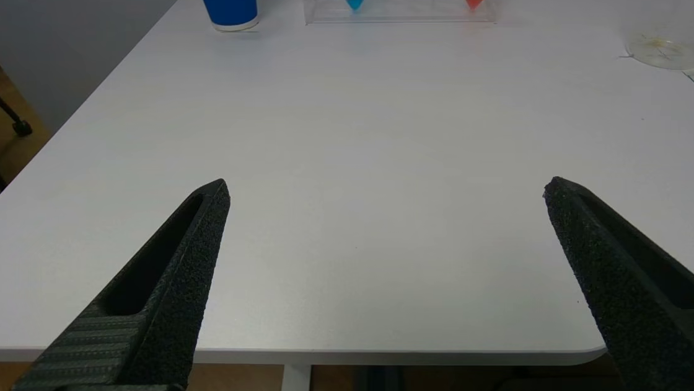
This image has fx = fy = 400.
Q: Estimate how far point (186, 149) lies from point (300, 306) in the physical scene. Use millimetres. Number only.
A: 197
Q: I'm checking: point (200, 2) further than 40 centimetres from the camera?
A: Yes
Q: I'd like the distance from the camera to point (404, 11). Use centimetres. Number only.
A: 52.6
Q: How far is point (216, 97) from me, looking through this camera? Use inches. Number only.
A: 16.6
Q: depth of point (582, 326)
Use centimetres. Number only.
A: 23.4
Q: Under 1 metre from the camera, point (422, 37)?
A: Yes
